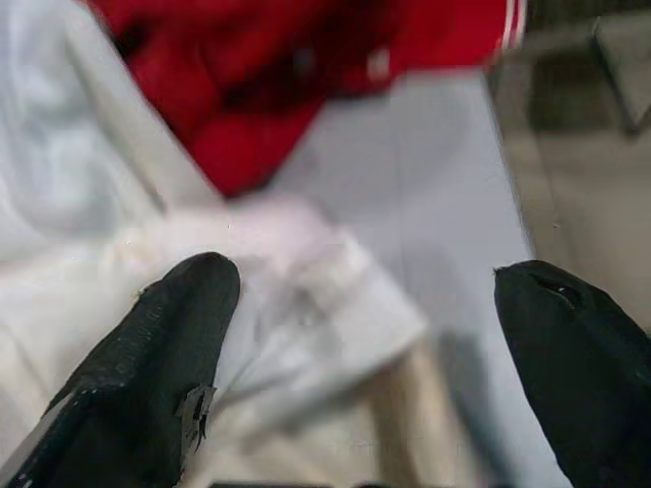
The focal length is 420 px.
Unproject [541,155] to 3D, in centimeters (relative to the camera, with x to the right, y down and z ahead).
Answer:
(45.3, -19.2, 89.9)

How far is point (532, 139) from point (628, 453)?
979 mm

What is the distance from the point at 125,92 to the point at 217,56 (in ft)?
0.110

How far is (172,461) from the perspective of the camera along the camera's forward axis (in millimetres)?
75

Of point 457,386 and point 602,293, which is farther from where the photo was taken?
point 457,386

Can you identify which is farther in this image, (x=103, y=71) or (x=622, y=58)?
(x=622, y=58)

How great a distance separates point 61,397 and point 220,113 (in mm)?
113

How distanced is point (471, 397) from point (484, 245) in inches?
2.18

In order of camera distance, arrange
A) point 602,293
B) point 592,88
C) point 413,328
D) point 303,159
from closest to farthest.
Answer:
point 602,293 < point 413,328 < point 303,159 < point 592,88

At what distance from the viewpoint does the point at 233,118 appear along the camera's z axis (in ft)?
0.505

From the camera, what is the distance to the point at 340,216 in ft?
0.551

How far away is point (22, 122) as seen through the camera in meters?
0.148

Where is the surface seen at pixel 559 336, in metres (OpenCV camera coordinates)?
(0.042, 0.017, 0.077)

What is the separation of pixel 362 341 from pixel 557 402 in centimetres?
5.1

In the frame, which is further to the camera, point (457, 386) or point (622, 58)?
point (622, 58)

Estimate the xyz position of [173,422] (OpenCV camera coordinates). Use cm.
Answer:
(-2.8, 3.1, 7.2)

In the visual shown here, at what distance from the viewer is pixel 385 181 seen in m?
0.173

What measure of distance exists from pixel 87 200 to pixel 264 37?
8.4 centimetres

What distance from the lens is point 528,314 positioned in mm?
88

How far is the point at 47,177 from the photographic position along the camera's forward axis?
0.478 ft

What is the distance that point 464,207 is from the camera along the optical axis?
0.529 feet

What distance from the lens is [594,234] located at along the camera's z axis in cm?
82.3

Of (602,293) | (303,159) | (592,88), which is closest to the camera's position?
(602,293)
